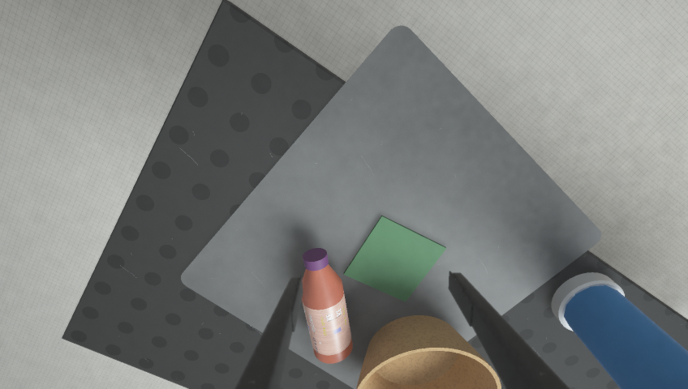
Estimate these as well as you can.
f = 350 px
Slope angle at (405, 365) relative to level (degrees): 0
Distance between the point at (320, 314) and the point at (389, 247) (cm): 12
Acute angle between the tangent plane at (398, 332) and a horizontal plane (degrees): 73
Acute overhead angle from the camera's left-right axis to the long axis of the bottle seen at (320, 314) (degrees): 82
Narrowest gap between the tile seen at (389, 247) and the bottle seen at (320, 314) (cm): 1
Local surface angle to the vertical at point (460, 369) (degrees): 18
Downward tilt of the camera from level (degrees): 67
